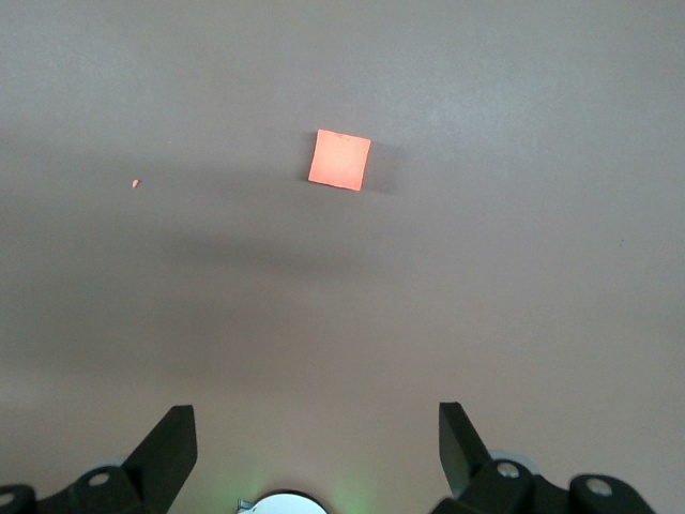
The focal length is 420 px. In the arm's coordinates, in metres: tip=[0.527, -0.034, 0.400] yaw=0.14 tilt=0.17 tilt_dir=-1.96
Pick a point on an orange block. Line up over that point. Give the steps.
Orange block: pixel (339, 160)
Going straight down, the gripper lands at: (360, 222)
Offset right in the picture: about -0.022 m
Offset up in the picture: about 0.084 m
Picture right, in the arm's axes = (cos(yaw), sin(yaw)) = (cos(0.14), sin(0.14)) = (0.990, 0.140)
Picture up, in the arm's axes = (-sin(yaw), cos(yaw)) = (-0.140, 0.990)
Move = offset right * picture right + offset up * picture up = -0.022 * (0.990, 0.140) + 0.084 * (-0.140, 0.990) = (-0.034, 0.080) m
Target = tip + move = (0.527, -0.034) + (-0.034, 0.080) = (0.493, 0.046) m
Length of the move = sqrt((-0.034)^2 + 0.080^2) = 0.087 m
Lined up already (within 0.02 m)? 0.087 >= 0.02, so no
